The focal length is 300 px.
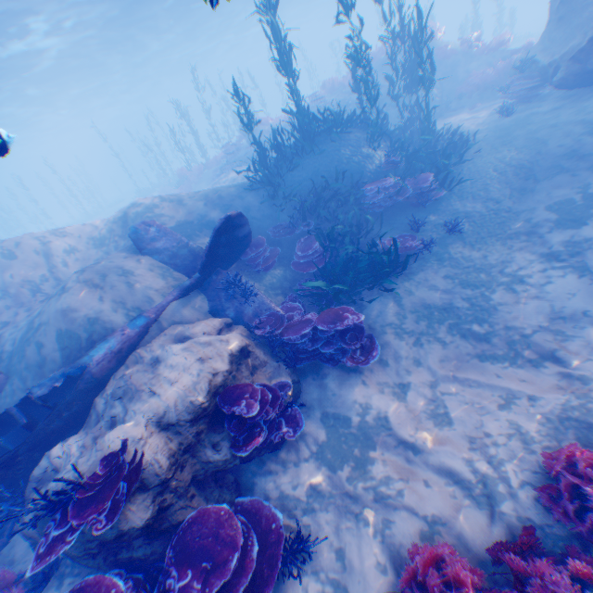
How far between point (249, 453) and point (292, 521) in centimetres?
125

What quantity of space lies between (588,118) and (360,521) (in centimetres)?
1181

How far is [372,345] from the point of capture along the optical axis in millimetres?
6320

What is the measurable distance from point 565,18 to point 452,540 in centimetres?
1719

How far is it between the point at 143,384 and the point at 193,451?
58.0 inches

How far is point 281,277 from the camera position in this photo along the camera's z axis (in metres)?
8.96

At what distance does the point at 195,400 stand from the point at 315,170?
874 cm

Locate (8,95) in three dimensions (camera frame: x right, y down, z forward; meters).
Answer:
(-26.88, -18.74, 27.70)

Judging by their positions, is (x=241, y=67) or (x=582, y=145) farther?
(x=241, y=67)

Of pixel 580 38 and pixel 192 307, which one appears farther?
pixel 580 38

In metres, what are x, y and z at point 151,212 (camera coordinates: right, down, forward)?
(-5.21, -3.01, 10.65)

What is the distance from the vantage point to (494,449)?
4691 millimetres

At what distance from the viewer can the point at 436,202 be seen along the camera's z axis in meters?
9.34

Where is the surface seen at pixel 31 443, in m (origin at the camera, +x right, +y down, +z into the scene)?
(-4.82, 2.67, 5.39)

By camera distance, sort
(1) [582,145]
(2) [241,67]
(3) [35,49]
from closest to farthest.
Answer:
(1) [582,145]
(3) [35,49]
(2) [241,67]

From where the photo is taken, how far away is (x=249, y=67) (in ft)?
240

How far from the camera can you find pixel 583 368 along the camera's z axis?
5.14m

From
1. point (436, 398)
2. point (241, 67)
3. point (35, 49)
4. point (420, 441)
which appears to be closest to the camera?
point (420, 441)

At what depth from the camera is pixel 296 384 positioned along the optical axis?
21.5 feet

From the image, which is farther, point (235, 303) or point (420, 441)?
point (235, 303)

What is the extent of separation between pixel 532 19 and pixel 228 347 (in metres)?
75.2

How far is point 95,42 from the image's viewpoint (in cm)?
2456

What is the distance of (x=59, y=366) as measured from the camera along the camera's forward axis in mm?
6516
